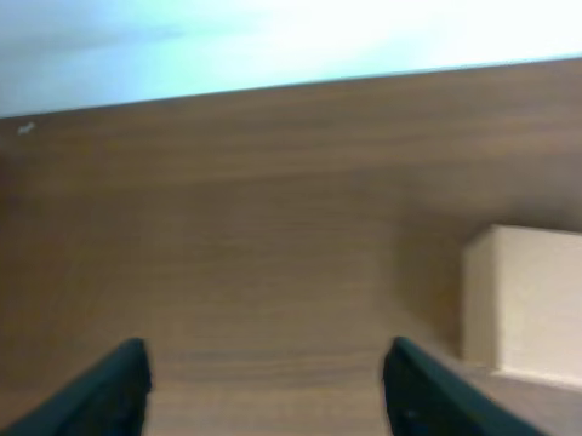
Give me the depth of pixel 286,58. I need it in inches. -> 21.6
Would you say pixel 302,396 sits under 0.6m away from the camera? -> yes
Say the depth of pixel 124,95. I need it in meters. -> 0.600
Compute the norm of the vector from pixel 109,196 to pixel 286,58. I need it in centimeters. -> 32.1
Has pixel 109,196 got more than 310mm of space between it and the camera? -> yes
